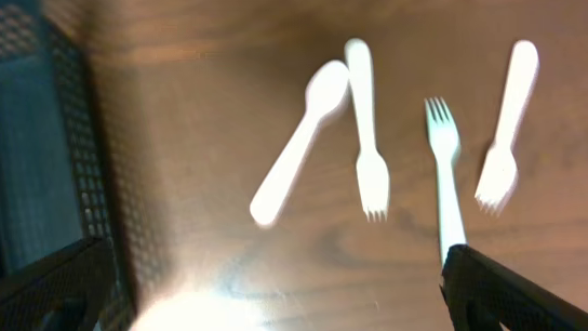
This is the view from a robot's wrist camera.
How far left or right of the fingertips is the white spoon at (328,85) (centimeters)? Use a full sentence. Measured sideways from the fingers, the position of the white spoon at (328,85) is 4.8 cm right.
Is the fork at (371,166) located on the left relative to the gripper in this image? no
The fork at (371,166) — depth (centimeters)? Use a full sentence. As far as I can tell, the fork at (371,166) is 32.1 cm from the camera.
By how much should the gripper move forward to bring its tips level with the white spoon at (328,85) (centimeters)? Use a full sentence. Moving straight along its axis, the tool tip reaches the level of the white spoon at (328,85) after 25.0 cm.
